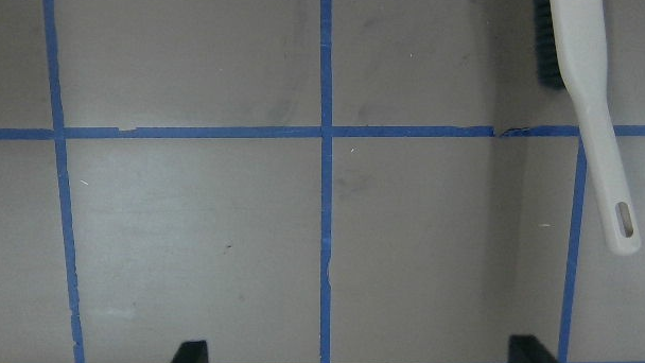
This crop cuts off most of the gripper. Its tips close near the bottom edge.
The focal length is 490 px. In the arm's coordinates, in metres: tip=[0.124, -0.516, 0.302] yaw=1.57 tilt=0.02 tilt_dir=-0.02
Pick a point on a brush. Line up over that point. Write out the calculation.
Brush: at (584, 45)
Where the gripper would land: (333, 195)
Gap right in the image: about 0.200 m
Gap up in the image: about 0.128 m
Image right, in the arm's axes = (cos(yaw), sin(yaw)) = (cos(1.57), sin(1.57)) = (0.001, 1.000)
Image up, in the arm's axes = (-sin(yaw), cos(yaw)) = (-1.000, 0.001)
Move = gap right * image right + gap up * image up = 0.200 * (0.001, 1.000) + 0.128 * (-1.000, 0.001) = (-0.128, 0.200) m
New position = tip + move = (0.124, -0.516) + (-0.128, 0.200) = (-0.004, -0.316) m
Length of the move = sqrt((-0.128)^2 + 0.200^2) = 0.237 m
Lined up already (within 0.02 m)? 0.237 >= 0.02, so no
